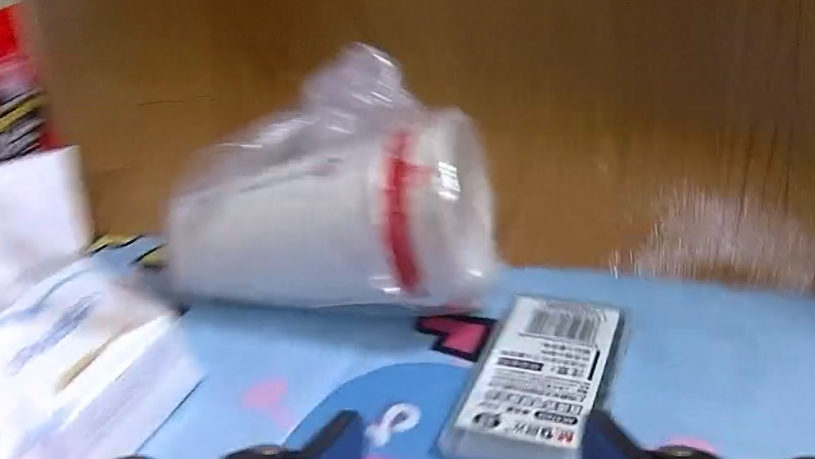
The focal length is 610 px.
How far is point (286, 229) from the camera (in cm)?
26.8
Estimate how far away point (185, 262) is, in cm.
29.6
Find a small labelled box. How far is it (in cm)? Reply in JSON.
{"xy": [539, 388], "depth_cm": 23.4}
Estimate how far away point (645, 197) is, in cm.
32.2
